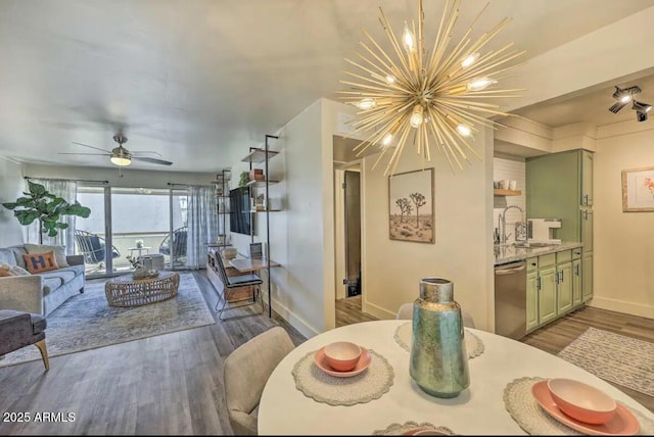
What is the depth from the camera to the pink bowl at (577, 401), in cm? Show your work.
Edges: (547, 386), (614, 413)
Real span across the view ~ 24.1 cm
Apparent span = sqrt((614 - 547)**2 + (413 - 386)**2) = 72 px
Focal length ~ 280 px
Depth = focal length * real span / apparent span = 280 * 24.1 / 72 = 93.7 cm
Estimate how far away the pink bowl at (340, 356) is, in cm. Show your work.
Edges: (323, 352), (361, 352)
Real span across the view ~ 17.0 cm
Apparent span = 361 - 323 = 38 px
Depth = focal length * real span / apparent span = 280 * 17.0 / 38 = 125.3 cm
